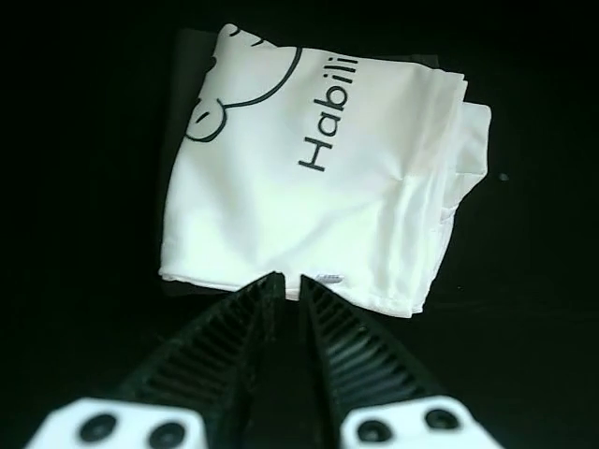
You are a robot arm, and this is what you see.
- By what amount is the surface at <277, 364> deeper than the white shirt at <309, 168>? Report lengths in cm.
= 4.2
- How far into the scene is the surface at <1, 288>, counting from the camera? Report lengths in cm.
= 24.2
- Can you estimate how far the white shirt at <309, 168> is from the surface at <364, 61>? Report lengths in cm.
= 7.4
